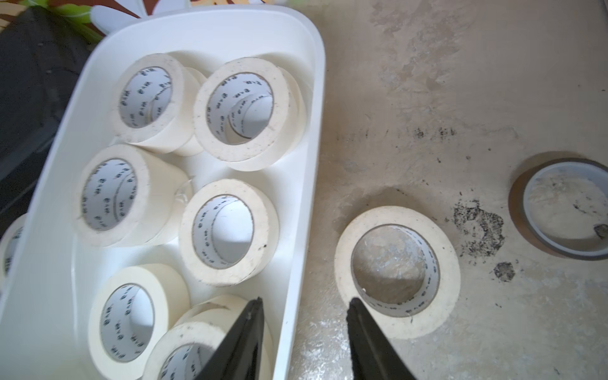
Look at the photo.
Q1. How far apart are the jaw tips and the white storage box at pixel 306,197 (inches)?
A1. I estimate 3.8 inches.

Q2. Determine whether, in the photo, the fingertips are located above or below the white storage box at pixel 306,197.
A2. The fingertips appear below the white storage box at pixel 306,197 in the photo.

